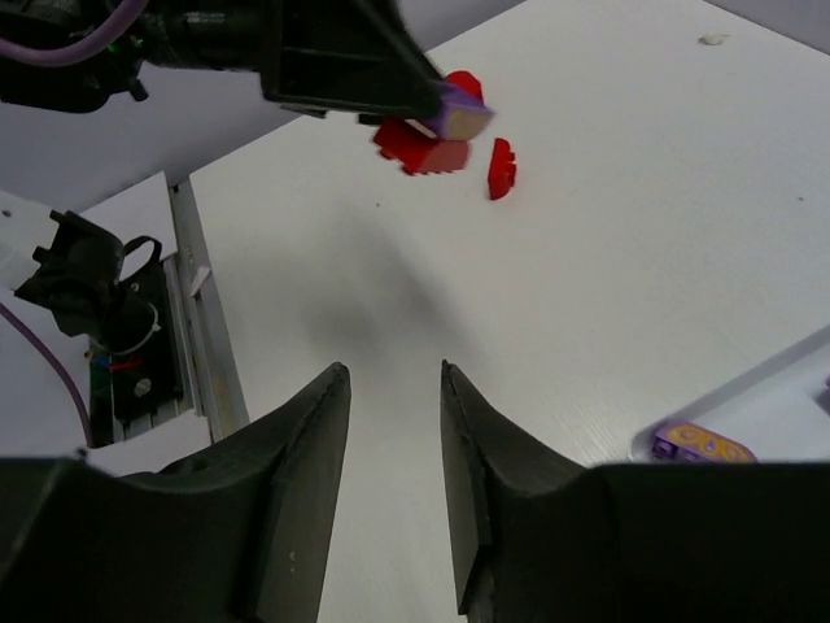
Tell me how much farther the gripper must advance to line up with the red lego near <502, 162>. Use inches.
About 14.8 in.

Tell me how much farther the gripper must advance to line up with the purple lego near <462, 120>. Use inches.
About 6.7 in.

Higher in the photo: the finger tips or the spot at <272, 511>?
The finger tips.

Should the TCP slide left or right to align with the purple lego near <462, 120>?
Right.

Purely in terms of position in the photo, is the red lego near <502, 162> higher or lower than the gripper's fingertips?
Higher.

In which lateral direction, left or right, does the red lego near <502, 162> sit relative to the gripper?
Right.

